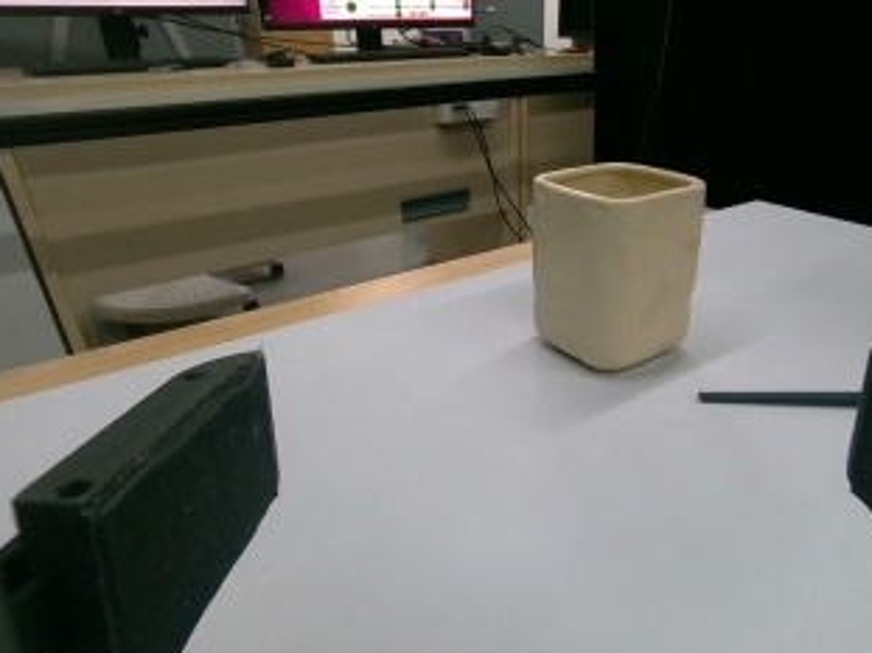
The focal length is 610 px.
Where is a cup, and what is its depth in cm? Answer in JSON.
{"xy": [618, 211], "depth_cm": 31.6}
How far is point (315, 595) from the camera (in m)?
0.228
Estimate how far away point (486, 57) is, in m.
1.596
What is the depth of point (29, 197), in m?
1.176
